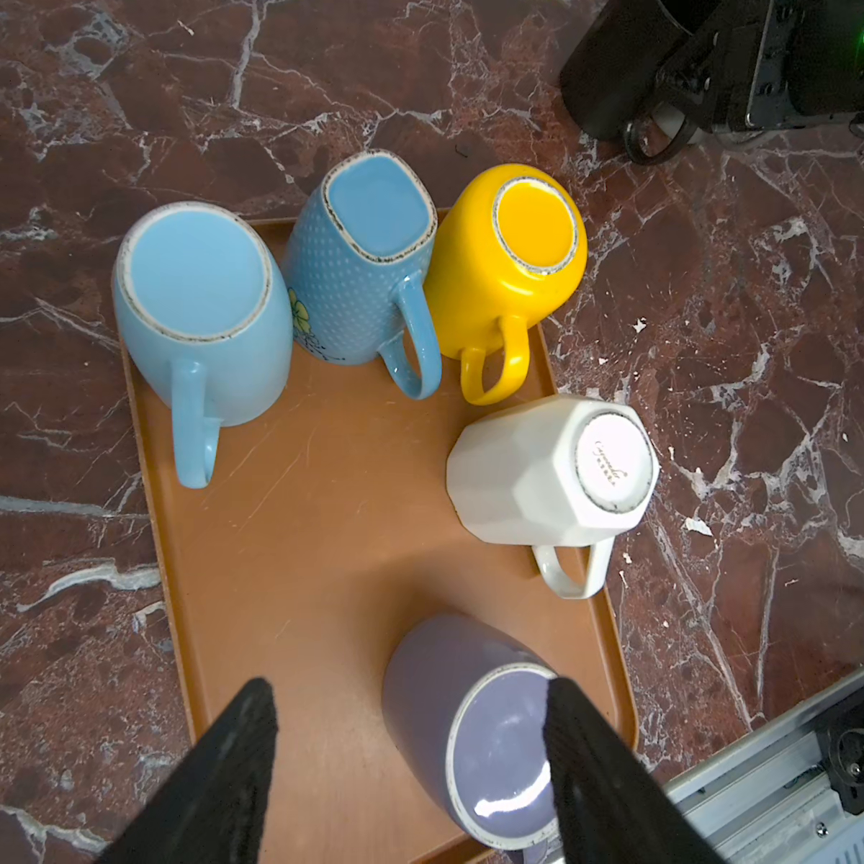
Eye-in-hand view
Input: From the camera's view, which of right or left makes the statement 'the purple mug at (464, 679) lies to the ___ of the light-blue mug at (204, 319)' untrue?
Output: Left
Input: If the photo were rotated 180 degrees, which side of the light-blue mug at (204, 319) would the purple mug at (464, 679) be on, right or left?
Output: Left
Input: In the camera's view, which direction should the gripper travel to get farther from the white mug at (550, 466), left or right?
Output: Left
